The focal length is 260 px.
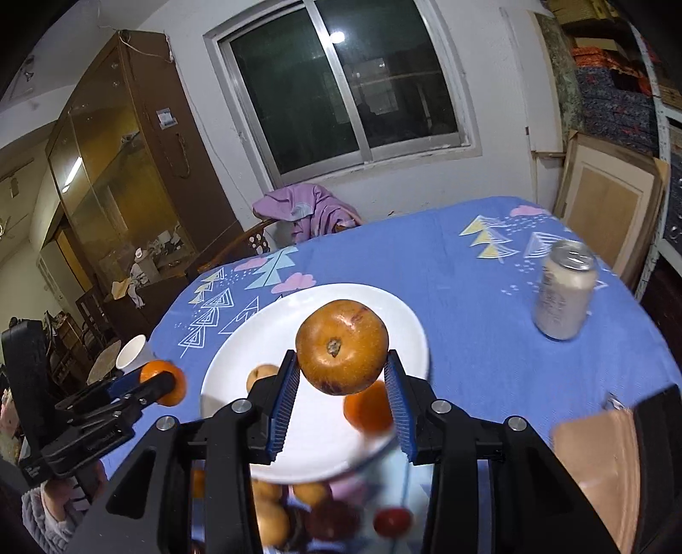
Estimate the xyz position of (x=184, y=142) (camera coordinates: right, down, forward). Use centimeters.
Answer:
(-79.5, -74.5, 98.6)

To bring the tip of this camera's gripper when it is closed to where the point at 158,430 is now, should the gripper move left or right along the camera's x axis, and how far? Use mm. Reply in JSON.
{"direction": "left", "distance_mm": 57}

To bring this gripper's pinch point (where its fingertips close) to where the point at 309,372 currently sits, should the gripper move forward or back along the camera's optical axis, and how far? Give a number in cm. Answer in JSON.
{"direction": "back", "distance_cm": 2.1}

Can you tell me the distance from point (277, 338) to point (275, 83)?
141.4 cm

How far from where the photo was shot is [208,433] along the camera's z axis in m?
0.07

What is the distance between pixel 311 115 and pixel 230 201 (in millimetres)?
667

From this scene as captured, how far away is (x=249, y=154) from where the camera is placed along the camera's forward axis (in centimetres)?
120.9

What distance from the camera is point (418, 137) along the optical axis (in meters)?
1.15

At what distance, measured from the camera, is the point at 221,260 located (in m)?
1.03

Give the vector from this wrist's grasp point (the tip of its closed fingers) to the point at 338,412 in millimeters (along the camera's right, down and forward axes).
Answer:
(-5, 79, 102)

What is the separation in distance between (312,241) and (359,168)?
87.4 cm

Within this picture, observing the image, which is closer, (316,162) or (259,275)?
(259,275)

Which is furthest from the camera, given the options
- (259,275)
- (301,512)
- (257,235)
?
(257,235)

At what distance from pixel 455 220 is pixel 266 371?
16.27 inches

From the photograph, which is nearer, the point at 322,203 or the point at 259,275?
the point at 259,275

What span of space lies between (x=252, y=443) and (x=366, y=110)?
1417mm

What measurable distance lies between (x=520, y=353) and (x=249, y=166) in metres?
1.43

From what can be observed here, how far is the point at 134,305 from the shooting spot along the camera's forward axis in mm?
1159

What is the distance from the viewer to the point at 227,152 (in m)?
1.18

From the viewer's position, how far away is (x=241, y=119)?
1132 millimetres

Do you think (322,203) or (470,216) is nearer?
(470,216)

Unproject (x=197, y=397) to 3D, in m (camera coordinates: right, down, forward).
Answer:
(-0.202, 0.149, 0.303)

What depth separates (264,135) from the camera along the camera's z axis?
4.124ft

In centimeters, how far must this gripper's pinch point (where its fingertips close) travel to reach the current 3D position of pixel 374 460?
12.5

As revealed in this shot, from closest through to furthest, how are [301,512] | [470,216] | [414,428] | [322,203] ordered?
[414,428], [301,512], [470,216], [322,203]

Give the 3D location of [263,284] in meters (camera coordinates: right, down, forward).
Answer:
(-0.152, -0.012, 0.490)

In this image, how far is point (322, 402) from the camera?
0.25 metres
